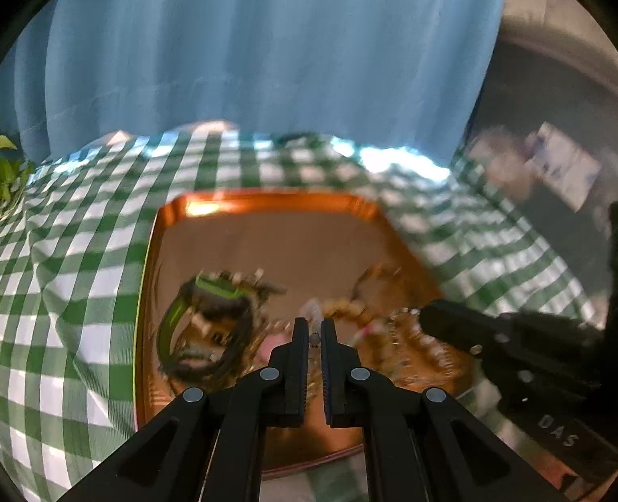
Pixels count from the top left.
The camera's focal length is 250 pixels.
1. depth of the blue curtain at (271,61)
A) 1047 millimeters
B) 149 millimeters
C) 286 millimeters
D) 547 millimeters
C
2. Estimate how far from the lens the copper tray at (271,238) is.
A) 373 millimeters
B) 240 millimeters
B
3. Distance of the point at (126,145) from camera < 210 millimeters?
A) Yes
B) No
B
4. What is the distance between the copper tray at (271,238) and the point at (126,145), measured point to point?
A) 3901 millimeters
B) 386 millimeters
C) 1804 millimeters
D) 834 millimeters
B
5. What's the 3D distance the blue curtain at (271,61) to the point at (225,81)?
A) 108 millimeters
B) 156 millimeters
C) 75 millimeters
A
